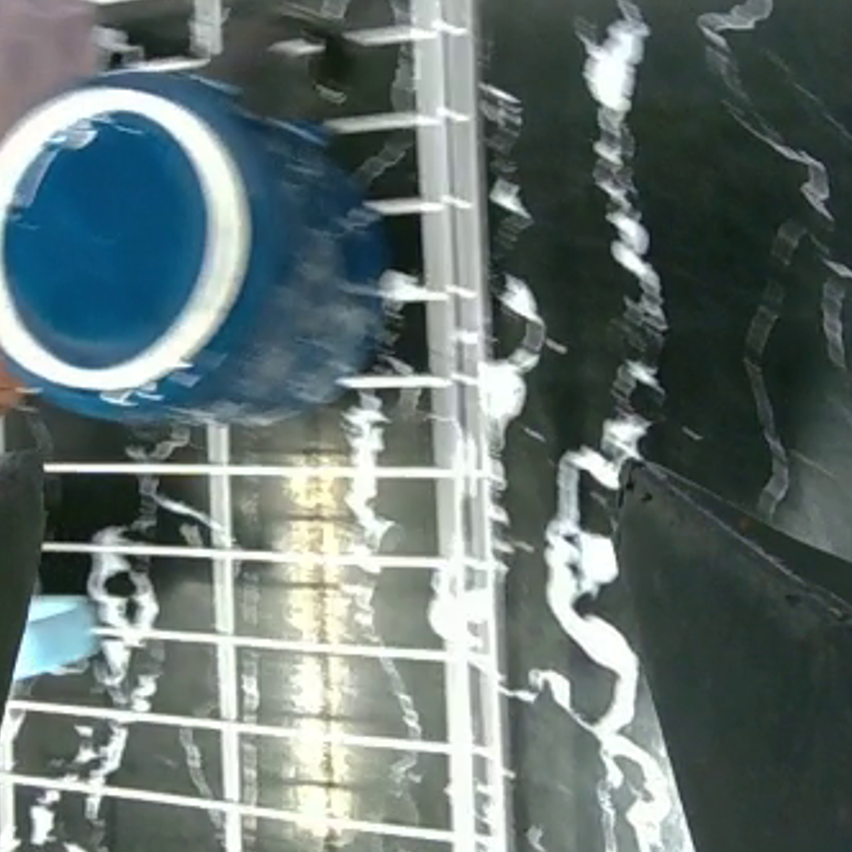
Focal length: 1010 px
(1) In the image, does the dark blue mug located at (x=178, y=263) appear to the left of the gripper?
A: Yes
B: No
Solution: A
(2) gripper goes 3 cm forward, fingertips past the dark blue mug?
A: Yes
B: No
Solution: B
